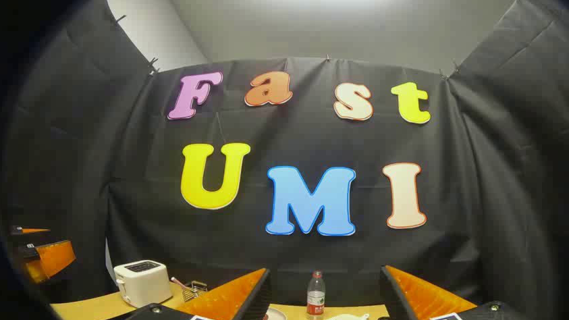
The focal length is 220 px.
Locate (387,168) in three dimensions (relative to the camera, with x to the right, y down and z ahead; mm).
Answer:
(422, 33, 819)

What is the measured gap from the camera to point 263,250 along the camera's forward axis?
2.574 ft

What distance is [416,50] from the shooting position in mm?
1985

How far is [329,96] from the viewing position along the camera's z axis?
1008mm

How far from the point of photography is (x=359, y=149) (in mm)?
876

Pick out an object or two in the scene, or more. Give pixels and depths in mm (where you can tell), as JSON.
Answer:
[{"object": "plastic bottle", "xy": [314, 295], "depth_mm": 576}, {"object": "white toaster", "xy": [142, 281]}, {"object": "small wire rack", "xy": [194, 288]}]

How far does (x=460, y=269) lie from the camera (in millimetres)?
543

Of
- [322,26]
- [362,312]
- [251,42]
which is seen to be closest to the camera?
[362,312]

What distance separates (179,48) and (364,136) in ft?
8.145

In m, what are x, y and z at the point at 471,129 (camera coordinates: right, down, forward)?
(0.881, -0.204, 0.750)

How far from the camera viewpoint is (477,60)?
27.74 inches

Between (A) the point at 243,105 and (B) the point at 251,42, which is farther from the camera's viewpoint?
(B) the point at 251,42

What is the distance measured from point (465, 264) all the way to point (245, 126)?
1197 mm

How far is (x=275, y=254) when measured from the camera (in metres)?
0.773

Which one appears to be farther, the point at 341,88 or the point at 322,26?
the point at 322,26

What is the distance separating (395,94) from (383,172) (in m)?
0.510

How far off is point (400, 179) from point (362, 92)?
53.3cm

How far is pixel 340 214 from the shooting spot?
78.8 centimetres
